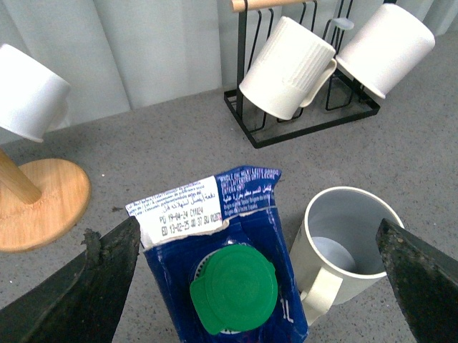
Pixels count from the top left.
### Would at least one of these be false in the camera view: 'the smooth white mug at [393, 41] is right of the gripper', 'the gripper is left of the smooth white mug'?
no

### Would cropping away the right half of this picture keep the smooth white mug in view?
no

